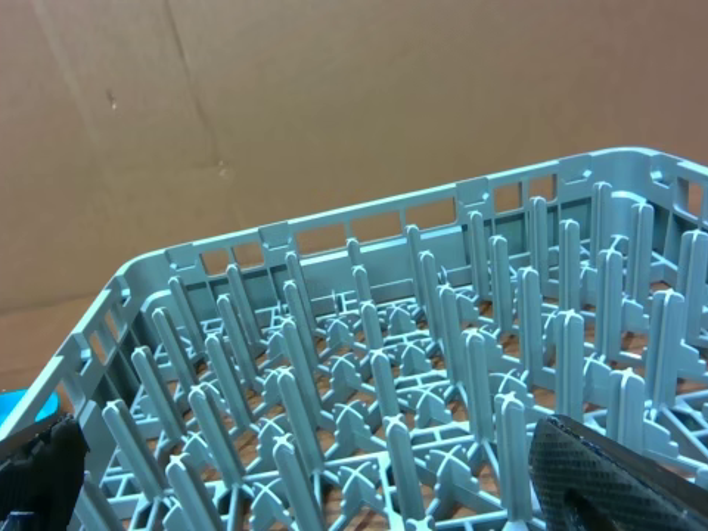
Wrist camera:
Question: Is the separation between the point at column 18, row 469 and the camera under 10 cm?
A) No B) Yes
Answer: B

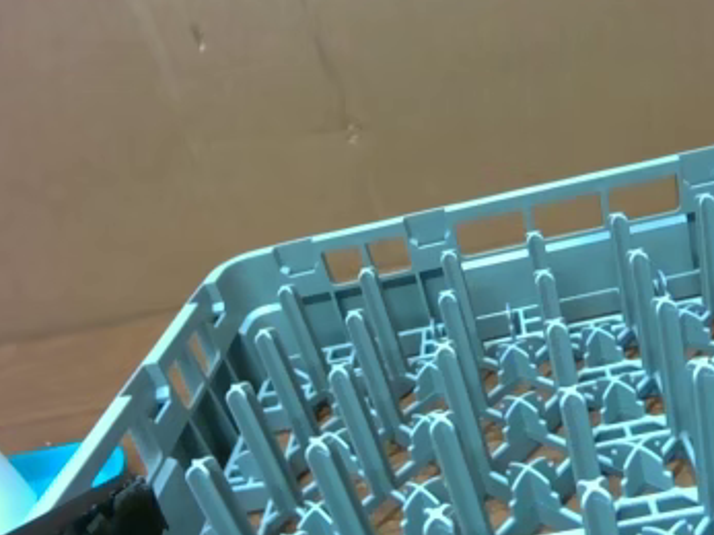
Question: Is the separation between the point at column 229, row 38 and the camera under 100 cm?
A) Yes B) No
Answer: A

